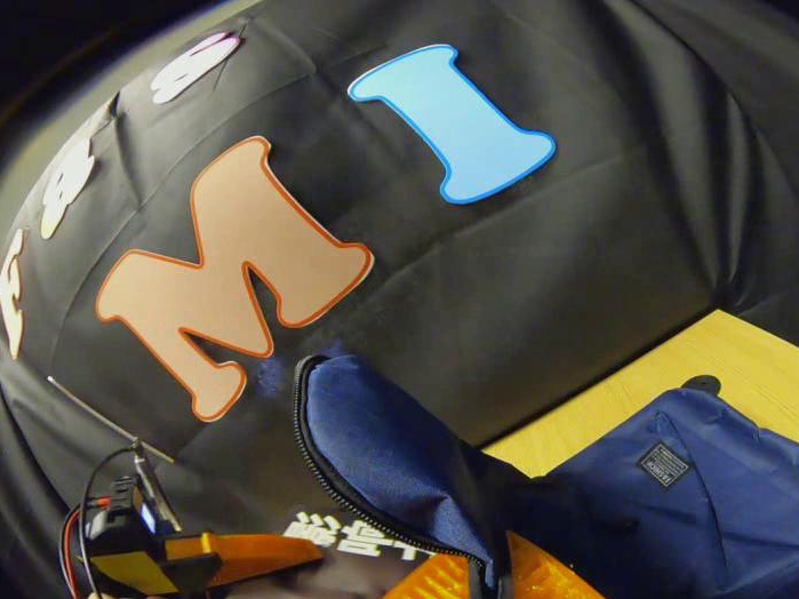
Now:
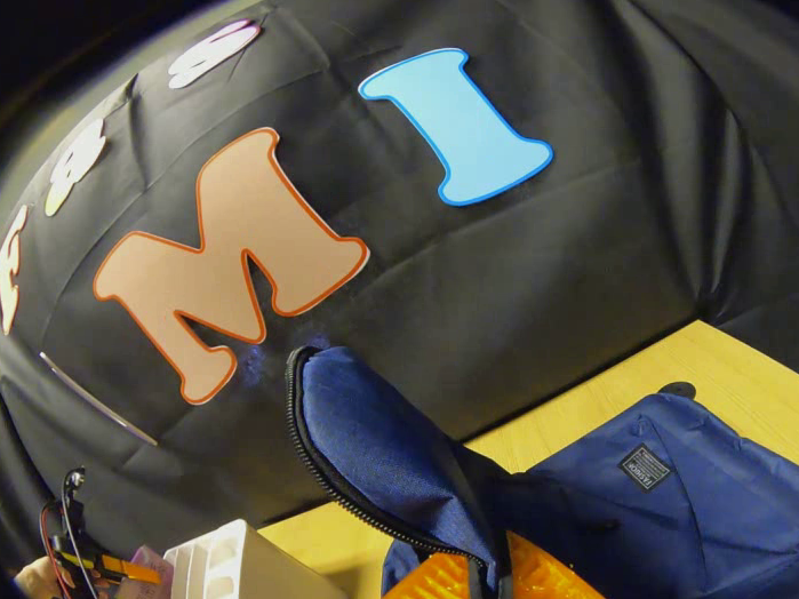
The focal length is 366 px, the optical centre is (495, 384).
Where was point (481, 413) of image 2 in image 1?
[501, 415]
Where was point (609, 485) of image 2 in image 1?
[628, 484]
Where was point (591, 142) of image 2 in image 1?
[594, 131]
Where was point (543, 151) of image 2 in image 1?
[545, 143]
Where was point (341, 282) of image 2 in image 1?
[347, 290]
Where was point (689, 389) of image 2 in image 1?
[713, 381]
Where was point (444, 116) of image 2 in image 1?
[438, 112]
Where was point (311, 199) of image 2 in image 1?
[309, 206]
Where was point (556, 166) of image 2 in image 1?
[559, 158]
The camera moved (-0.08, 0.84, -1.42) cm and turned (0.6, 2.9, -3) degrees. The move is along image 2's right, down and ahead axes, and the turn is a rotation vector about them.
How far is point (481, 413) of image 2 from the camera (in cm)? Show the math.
Match in image 1: (501, 415)
Lens distortion: small
Corrected for the turn = (501, 415) rotated by (-0.6, -2.9, 3) degrees = (481, 419)
Shift in y = 419 − 413 = 6 px, too small to triangulate
Estimated depth ≈ 54.4 cm
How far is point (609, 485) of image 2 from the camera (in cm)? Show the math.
Match in image 1: (628, 484)
Lens distortion: too large to triangulate
Estimated depth ≈ 32.6 cm
